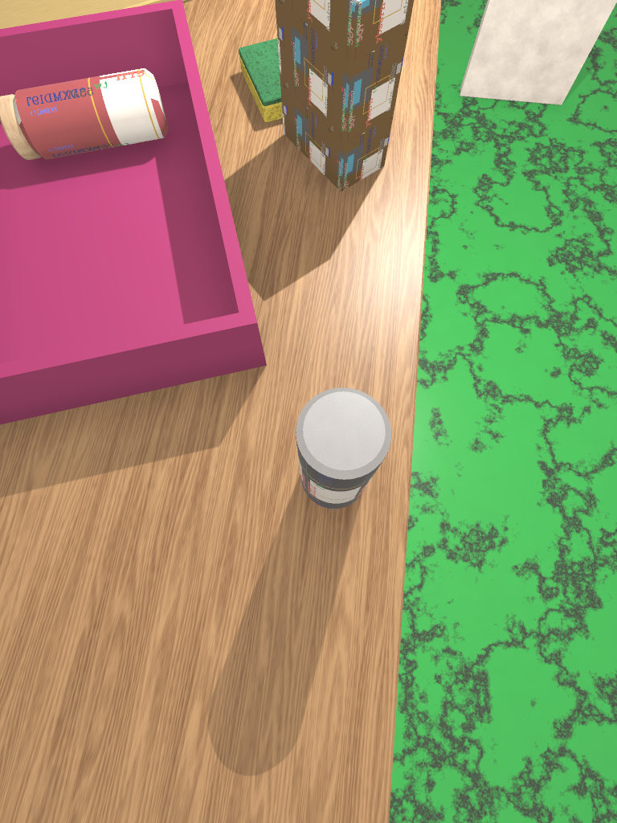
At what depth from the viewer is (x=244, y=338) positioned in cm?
35.7

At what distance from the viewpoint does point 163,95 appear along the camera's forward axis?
517mm

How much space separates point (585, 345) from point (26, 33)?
133.0cm

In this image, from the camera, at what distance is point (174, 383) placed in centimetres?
40.0

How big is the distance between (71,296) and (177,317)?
10.5 cm

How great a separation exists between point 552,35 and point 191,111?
1446 mm

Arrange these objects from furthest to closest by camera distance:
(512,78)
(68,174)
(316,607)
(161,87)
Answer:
(512,78) → (161,87) → (68,174) → (316,607)

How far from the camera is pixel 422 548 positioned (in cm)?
108.7

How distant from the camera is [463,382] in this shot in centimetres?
122.6

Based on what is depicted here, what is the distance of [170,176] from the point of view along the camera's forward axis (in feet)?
1.570

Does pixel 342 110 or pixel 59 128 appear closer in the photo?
pixel 342 110

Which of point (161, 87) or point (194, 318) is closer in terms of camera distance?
point (194, 318)

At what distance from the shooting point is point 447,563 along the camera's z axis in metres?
1.076

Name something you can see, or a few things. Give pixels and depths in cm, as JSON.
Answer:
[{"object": "jar", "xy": [83, 115], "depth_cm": 44.1}]

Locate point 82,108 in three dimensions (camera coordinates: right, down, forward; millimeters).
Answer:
(-217, -291, 439)

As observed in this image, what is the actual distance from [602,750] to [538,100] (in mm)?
1862

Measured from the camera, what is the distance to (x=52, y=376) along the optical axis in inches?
13.42

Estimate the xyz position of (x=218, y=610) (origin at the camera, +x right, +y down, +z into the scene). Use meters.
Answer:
(-0.068, 0.150, 0.344)
